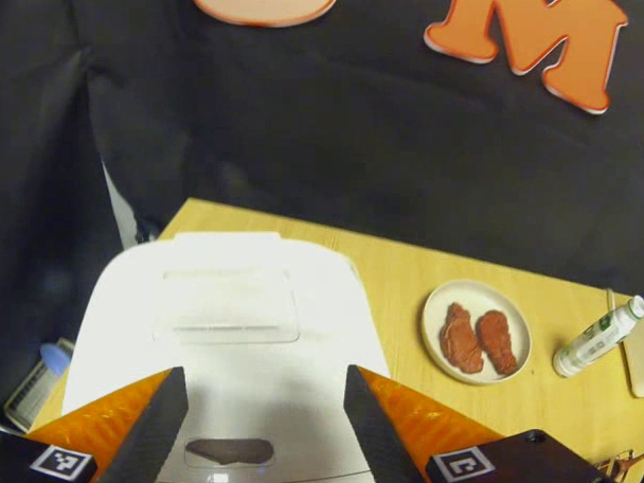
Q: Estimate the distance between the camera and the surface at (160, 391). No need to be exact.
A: 116mm
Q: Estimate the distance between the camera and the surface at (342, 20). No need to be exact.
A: 438mm
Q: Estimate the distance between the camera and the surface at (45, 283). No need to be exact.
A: 646mm
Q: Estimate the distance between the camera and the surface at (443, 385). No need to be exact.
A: 418mm
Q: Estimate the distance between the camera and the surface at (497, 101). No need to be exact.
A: 475mm
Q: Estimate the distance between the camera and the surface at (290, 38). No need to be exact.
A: 479mm
